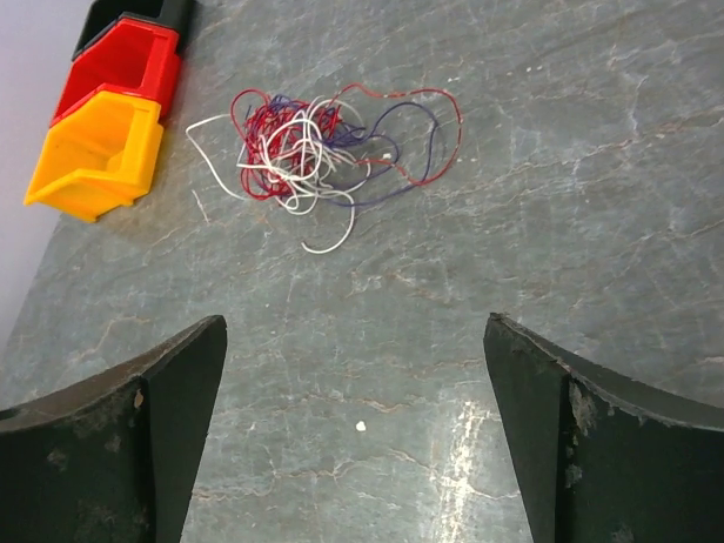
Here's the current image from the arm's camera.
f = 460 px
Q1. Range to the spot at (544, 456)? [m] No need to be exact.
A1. 0.10

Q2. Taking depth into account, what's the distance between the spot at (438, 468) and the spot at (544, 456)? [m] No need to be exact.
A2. 0.17

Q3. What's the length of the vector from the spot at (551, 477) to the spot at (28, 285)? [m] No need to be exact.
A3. 0.87

